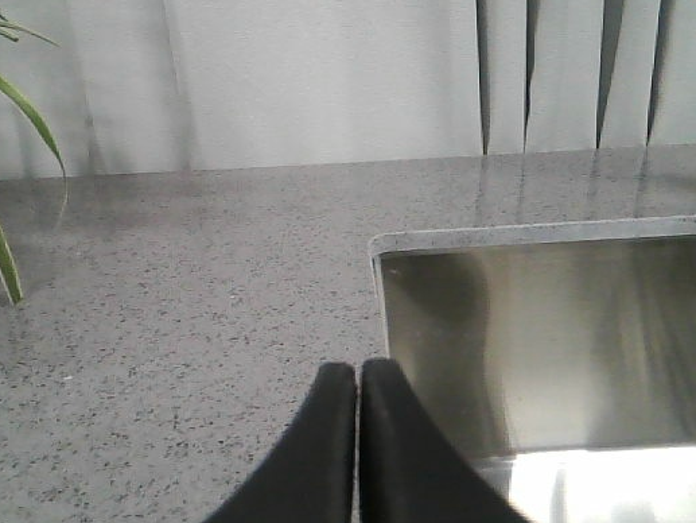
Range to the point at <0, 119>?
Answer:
Depth: 61.8 centimetres.
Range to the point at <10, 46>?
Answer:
Depth: 57.5 centimetres.
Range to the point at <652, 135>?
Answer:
Depth: 62.8 centimetres.
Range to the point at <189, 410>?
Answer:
Depth: 30.3 centimetres.
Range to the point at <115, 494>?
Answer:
Depth: 26.0 centimetres.
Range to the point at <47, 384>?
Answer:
Depth: 32.6 centimetres.
